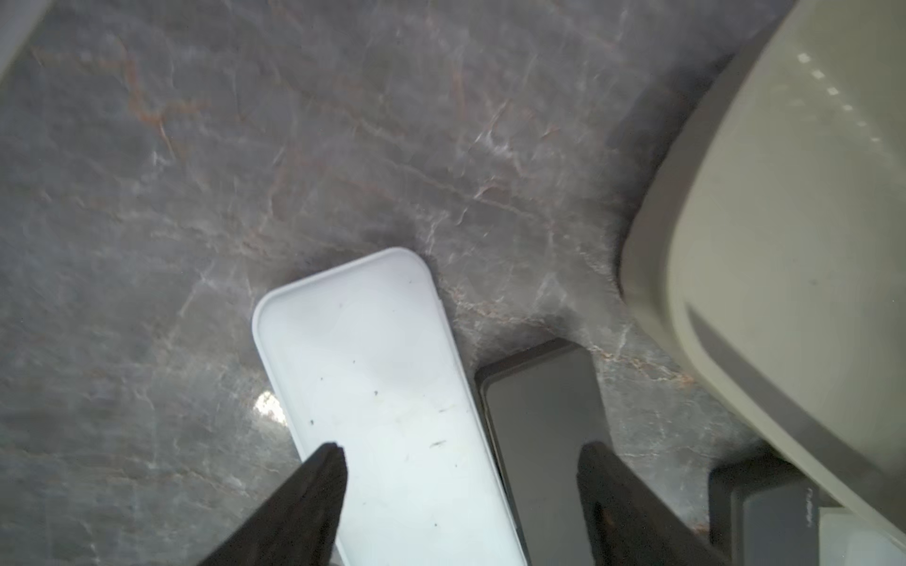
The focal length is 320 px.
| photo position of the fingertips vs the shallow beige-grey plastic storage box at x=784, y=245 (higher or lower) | Lower |
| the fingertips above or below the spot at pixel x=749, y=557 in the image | Above |
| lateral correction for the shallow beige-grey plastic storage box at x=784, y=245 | Right |
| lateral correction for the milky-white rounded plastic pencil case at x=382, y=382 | Left |
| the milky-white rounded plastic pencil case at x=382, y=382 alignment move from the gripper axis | 3.8 centimeters left / 3.2 centimeters down |
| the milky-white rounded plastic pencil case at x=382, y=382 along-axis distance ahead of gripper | 6.3 centimeters |
